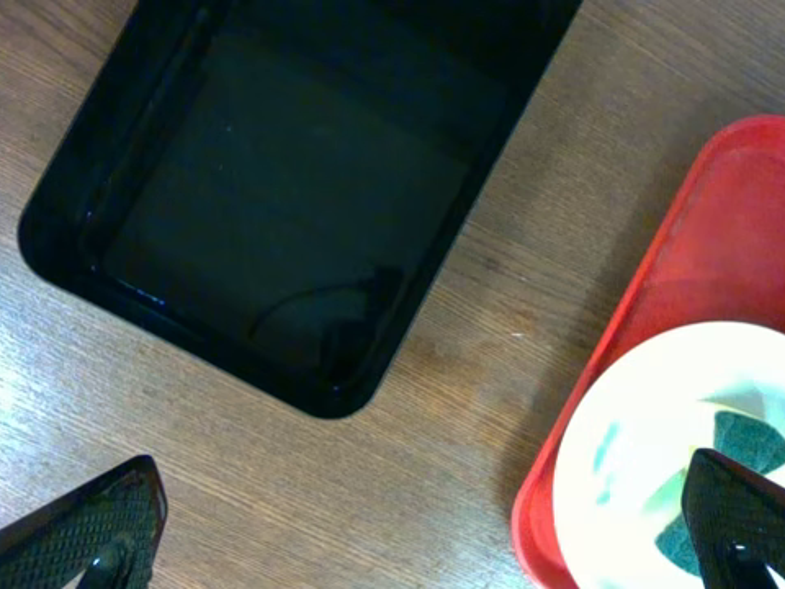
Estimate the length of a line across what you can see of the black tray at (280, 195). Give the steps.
Physical size ≈ 19.1 cm
Edge pixels: (120, 38), (464, 220)
Size in pixels = √((464 − 120)² + (220 − 38)²) = 389 px
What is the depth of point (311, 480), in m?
0.299
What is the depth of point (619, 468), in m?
0.309
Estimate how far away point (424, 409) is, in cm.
30.3
